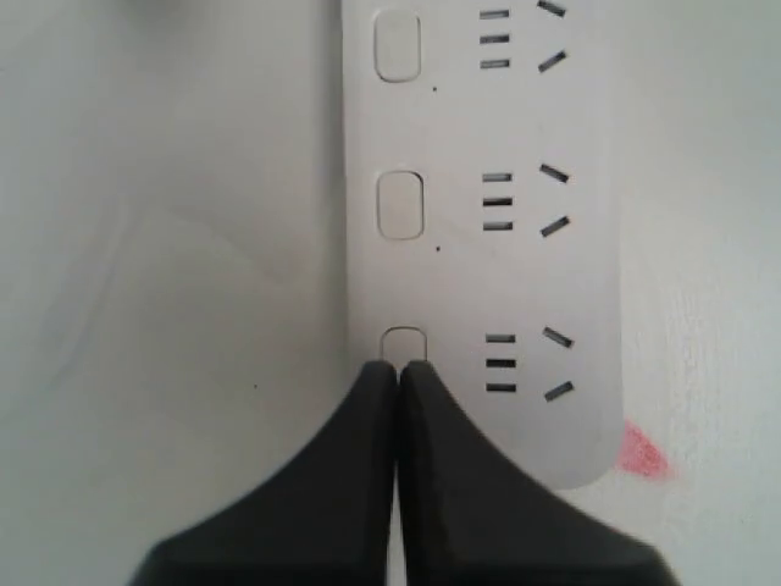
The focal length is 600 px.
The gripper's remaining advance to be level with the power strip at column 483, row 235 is 4.8 cm.
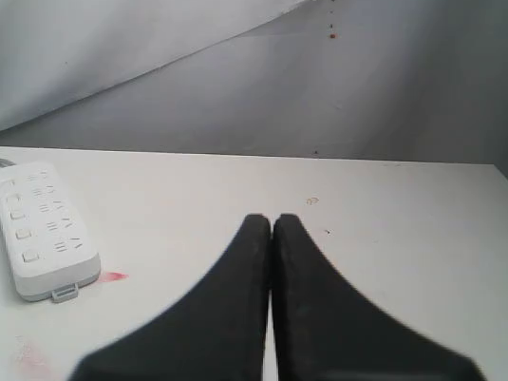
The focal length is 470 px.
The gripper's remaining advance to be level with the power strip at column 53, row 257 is 27.4 cm.
